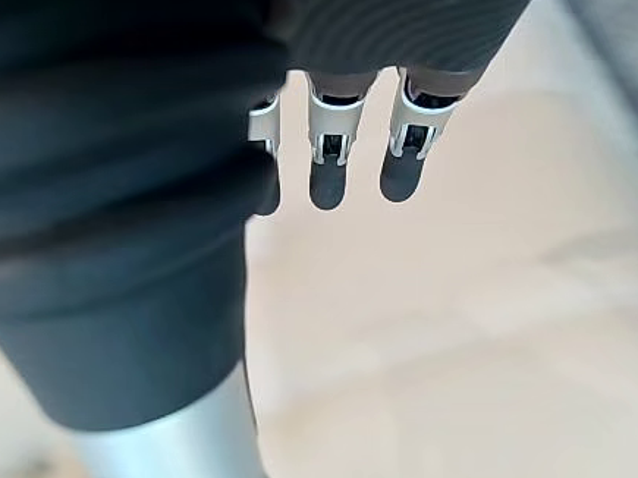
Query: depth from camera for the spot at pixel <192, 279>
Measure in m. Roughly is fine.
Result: 0.06
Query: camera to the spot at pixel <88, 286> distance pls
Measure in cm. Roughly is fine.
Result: 5
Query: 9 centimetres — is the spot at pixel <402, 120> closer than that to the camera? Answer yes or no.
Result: no
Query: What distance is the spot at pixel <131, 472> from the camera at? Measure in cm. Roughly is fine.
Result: 6
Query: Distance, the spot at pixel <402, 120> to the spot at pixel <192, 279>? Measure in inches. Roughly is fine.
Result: 4
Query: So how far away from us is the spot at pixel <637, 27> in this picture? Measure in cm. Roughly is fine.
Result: 58
